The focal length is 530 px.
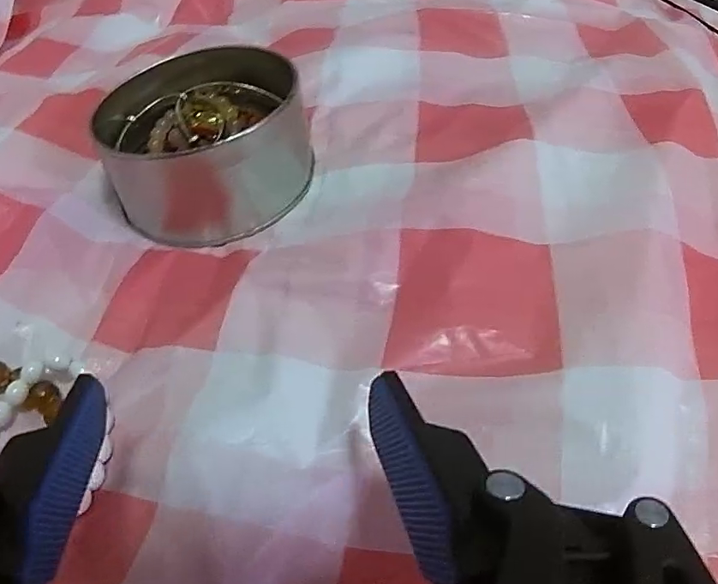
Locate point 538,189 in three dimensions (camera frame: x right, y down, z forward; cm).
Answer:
(7.3, -3.9, 19.9)

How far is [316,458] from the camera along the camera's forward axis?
145 mm

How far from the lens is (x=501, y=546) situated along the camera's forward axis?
0.072 meters

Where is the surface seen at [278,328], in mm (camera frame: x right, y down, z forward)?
(-26, 12, 173)

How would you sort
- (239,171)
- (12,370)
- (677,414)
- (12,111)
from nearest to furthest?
1. (677,414)
2. (12,370)
3. (239,171)
4. (12,111)

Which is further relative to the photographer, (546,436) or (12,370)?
(12,370)

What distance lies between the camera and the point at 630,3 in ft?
1.133

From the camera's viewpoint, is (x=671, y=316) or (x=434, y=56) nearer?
(x=671, y=316)

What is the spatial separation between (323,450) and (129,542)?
2.44 inches

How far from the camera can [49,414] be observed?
155 millimetres

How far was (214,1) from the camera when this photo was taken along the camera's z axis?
413 millimetres

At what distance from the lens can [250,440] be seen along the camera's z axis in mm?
149

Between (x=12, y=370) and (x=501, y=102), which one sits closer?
(x=12, y=370)

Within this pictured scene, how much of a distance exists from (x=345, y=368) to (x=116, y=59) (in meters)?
0.321

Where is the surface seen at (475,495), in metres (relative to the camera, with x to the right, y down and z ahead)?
(0.021, 0.033, 0.082)

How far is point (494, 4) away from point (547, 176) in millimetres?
200

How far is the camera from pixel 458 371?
157 mm

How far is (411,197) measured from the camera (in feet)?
0.667

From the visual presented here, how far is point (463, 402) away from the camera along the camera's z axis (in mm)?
150

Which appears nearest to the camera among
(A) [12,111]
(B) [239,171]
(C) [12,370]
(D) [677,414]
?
(D) [677,414]

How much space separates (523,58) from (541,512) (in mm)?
280

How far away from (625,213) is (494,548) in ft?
0.506

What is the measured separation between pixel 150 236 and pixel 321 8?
0.815 feet
